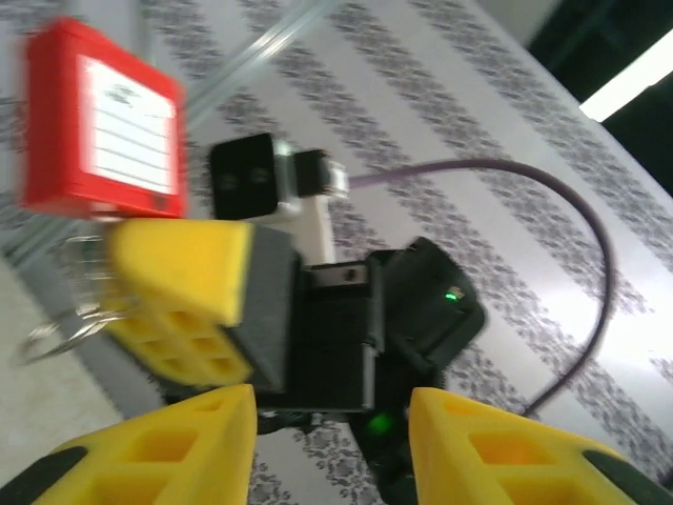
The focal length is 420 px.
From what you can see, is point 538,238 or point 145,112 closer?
point 145,112

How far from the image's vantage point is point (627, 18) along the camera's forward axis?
2.137 m

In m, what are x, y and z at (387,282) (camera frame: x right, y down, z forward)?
(0.035, 0.016, 0.248)

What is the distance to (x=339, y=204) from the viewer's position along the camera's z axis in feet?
2.419

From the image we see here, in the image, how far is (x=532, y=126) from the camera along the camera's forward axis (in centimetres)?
73.4

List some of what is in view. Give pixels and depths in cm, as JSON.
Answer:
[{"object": "padlock", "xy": [100, 126], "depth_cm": 10.3}]

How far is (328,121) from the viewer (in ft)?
2.466

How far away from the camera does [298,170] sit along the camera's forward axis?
0.204m

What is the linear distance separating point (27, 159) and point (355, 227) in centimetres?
64.4

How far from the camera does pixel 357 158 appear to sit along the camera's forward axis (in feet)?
2.440

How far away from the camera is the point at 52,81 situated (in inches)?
3.87

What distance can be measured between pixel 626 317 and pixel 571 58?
7.132 ft

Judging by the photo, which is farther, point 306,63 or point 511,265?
point 306,63

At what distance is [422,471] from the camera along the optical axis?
83mm

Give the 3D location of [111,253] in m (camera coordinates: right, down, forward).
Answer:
(-0.058, -0.001, 0.110)

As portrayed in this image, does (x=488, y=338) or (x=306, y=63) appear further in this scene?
(x=306, y=63)

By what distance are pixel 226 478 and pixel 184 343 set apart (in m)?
0.063

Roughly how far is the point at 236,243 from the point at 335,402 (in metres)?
0.068
